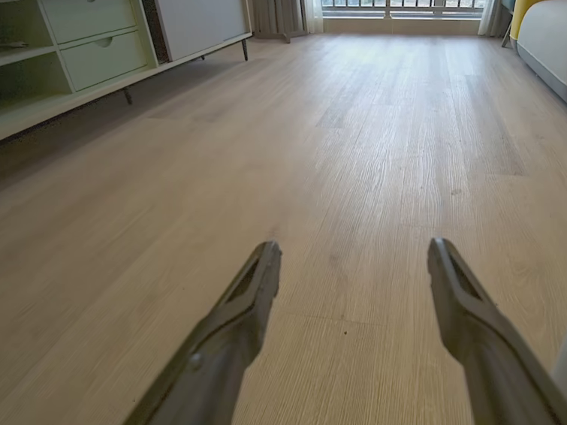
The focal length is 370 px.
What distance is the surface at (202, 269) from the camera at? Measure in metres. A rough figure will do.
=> Estimated at 0.82 metres.
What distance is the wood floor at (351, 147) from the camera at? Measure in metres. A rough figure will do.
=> Estimated at 1.24 metres.
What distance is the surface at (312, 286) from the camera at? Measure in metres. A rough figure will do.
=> Estimated at 0.73 metres.
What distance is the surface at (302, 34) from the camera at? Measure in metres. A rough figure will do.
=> Estimated at 3.17 metres.
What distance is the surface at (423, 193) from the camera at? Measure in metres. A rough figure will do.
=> Estimated at 0.95 metres.
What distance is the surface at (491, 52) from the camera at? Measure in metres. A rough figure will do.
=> Estimated at 2.28 metres.
